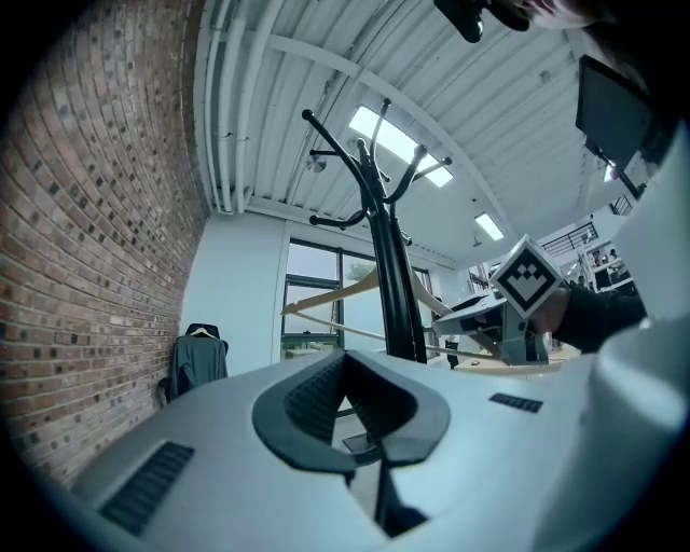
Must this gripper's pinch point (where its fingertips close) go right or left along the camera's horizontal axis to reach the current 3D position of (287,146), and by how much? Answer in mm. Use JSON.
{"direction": "left", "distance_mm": 606}

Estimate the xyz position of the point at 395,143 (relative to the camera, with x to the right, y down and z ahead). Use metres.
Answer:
(0.408, -1.063, 1.083)

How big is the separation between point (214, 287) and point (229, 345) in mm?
671

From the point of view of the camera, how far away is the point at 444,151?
4.548 feet

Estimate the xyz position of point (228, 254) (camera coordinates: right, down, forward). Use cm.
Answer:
(-140.6, -23.3, 170.6)

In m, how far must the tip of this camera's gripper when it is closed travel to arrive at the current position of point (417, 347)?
0.111

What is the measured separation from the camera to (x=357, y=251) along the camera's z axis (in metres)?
2.962

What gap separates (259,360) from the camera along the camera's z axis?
62.14 inches

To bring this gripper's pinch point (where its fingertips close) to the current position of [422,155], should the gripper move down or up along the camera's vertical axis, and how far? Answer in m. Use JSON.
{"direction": "up", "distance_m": 0.227}

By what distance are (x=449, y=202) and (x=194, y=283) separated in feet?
11.714

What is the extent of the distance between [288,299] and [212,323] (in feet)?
3.271

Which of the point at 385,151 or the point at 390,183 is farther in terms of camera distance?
the point at 390,183

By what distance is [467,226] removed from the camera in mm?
2689

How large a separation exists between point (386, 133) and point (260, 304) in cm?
209.0

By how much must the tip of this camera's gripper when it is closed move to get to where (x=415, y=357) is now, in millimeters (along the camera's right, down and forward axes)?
(75, 45, 61)

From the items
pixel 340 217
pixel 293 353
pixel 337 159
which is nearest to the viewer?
pixel 337 159

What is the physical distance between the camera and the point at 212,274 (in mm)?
1568

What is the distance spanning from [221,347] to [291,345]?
3.247 feet

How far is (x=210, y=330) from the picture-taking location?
1322 mm

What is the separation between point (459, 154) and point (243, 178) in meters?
2.169

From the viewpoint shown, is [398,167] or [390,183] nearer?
[398,167]

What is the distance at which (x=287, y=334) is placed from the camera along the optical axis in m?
2.097

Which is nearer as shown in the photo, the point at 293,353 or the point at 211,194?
the point at 211,194

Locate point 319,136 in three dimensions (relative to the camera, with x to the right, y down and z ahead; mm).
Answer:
(-250, -1371, 1318)

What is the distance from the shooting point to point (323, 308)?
2.480m

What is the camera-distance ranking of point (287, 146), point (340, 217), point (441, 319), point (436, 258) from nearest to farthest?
1. point (441, 319)
2. point (287, 146)
3. point (340, 217)
4. point (436, 258)

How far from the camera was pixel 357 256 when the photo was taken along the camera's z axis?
297.2cm
